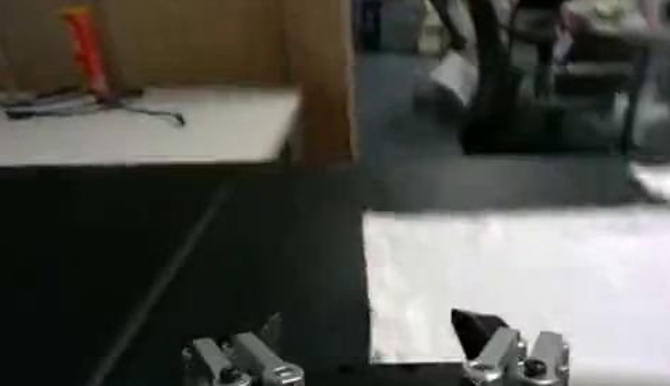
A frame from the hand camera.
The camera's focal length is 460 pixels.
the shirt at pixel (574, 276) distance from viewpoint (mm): 429
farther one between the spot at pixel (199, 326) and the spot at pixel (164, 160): spot at pixel (164, 160)
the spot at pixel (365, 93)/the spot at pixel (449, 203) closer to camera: spot at pixel (449, 203)
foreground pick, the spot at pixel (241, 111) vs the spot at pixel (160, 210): spot at pixel (160, 210)
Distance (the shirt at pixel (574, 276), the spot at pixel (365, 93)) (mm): 4344
